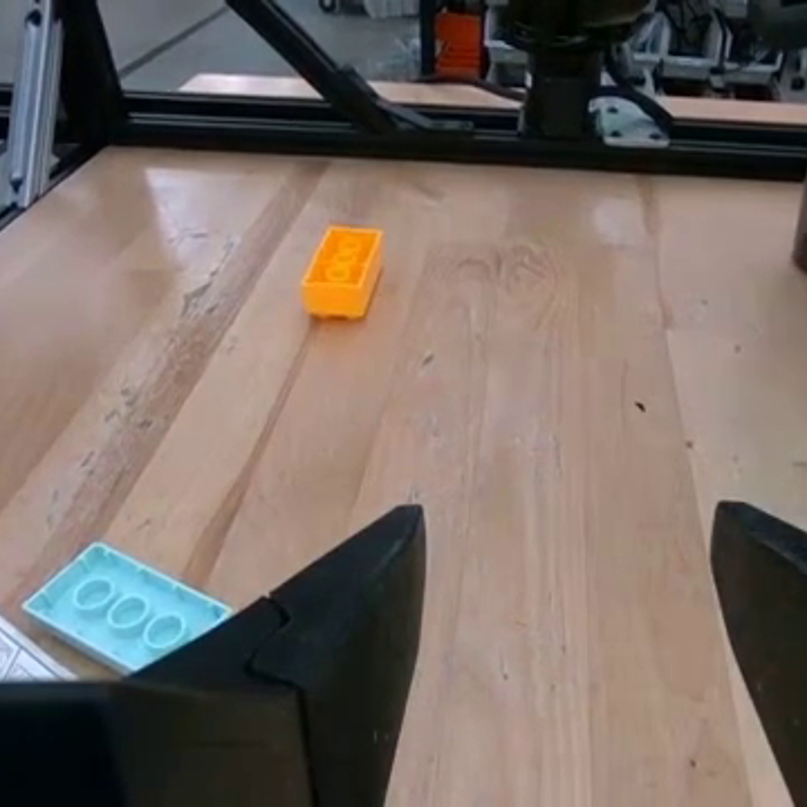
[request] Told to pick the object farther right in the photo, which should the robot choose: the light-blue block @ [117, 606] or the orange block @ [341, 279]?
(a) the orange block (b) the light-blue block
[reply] (a)
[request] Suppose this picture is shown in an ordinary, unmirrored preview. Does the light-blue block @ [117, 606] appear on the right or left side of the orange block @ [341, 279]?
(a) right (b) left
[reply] (b)
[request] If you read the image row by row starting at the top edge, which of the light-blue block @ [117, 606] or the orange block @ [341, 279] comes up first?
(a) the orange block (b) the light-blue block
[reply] (a)
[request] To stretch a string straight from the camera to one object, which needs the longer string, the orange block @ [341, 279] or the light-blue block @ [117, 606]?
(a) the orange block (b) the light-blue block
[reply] (a)
